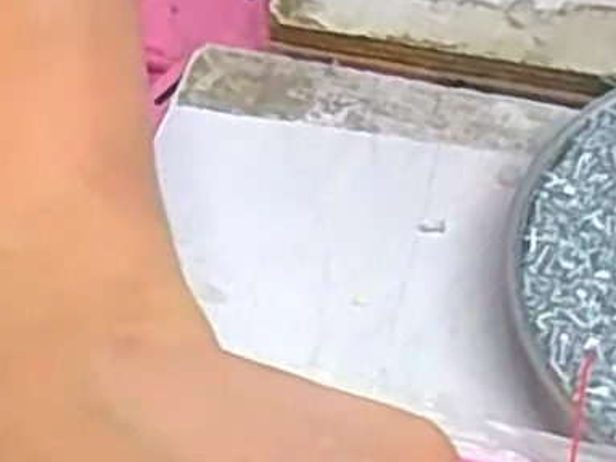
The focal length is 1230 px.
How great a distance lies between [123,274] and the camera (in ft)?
0.67

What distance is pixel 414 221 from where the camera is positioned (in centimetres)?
35.0

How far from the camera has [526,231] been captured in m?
0.32

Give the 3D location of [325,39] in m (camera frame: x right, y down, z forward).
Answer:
(0.006, -0.059, 0.378)

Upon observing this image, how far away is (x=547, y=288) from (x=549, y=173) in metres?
0.03

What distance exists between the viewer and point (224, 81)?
0.38m

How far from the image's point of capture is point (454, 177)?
1.157 feet

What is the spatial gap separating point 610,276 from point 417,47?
0.324ft

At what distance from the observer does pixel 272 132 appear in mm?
370

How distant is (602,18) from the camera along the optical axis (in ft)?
1.21

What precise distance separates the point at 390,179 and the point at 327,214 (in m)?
0.02

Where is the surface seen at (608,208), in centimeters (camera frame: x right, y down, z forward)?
(7.8, -0.6, 31.6)

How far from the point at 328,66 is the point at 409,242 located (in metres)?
0.07

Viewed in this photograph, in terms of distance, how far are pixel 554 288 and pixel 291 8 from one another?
128 millimetres

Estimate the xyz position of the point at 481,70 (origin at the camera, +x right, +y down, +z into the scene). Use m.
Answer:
(0.052, -0.048, 0.364)

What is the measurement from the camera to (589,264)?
0.31 metres

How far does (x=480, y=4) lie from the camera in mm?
373
